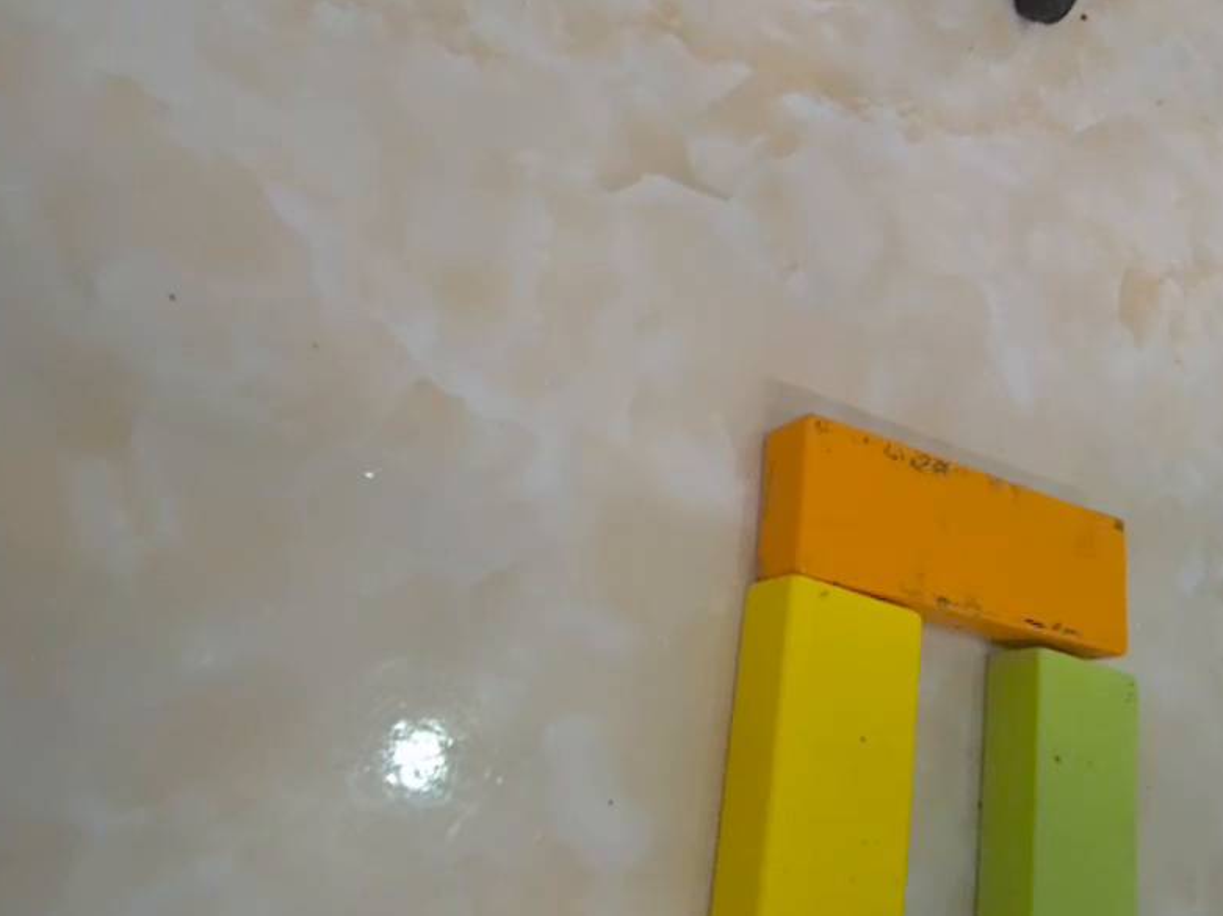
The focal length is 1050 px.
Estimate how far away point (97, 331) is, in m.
0.142
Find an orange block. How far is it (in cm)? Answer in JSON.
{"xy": [941, 533], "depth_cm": 19.9}
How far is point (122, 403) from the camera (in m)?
0.143
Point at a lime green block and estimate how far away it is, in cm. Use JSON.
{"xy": [1054, 819], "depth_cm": 20.1}
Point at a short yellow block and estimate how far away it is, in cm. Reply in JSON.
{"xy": [811, 780], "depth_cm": 17.4}
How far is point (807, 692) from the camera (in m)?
0.176
